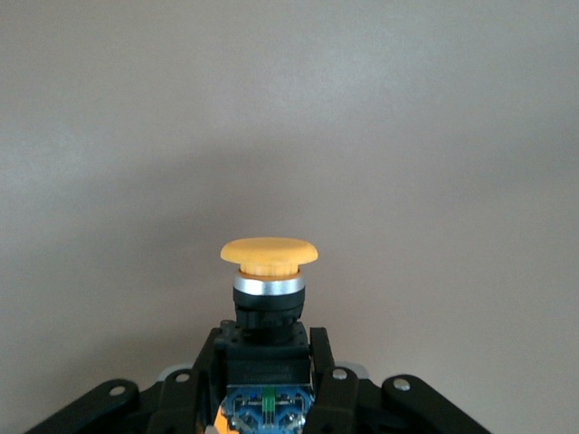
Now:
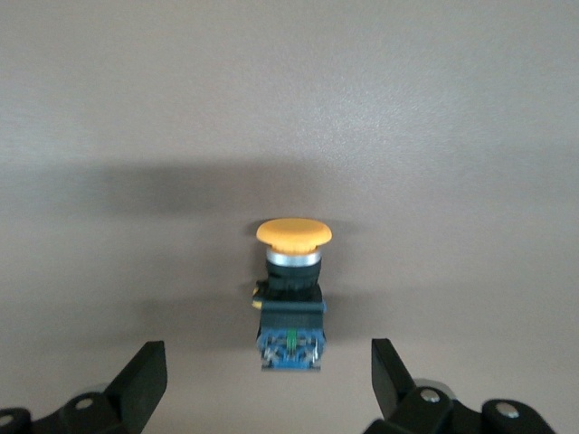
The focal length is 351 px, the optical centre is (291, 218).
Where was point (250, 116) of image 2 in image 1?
[281, 103]
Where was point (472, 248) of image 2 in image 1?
[404, 142]
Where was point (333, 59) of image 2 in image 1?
[315, 65]
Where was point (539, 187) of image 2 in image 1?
[431, 104]
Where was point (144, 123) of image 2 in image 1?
[232, 118]
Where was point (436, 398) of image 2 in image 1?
on the gripper
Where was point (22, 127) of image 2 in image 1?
[175, 135]
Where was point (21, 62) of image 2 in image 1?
[169, 104]
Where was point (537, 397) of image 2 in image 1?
[456, 212]
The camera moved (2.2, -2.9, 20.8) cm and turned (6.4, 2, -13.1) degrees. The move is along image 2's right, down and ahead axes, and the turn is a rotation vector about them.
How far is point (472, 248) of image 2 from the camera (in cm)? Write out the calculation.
Same point in image 1: (404, 142)
Lens distortion: small
Corrected for the turn = (404, 142) rotated by (-6.4, -2, 13.1) degrees = (399, 208)
Shift in x = 399 - 472 = -73 px
Pixels from centre = 399 - 291 = 108 px
Depth = (focal length · move right - pixels from centre · move ahead) / shift = (351 · 2.2 - 108 · 20.8) / (-73) = (772.2 - 2246.4) / (-73) = -1474.2 / (-73) = 20.2 cm
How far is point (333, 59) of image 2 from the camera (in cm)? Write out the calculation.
Same point in image 1: (315, 65)
Lens distortion: small
Corrected for the turn = (315, 65) rotated by (-6.4, -2, 13.1) degrees = (330, 117)
Shift in y = 117 - 59 = 58 px
Pixels from centre = 117 - 218 = -101 px
Depth = (focal length · move down - pixels from centre · move ahead) / shift = (351 · (-2.9) - (-101) · 20.8) / 58 = (-1017.9 - (-2100.8)) / 58 = 1082.9 / 58 = 18.7 cm
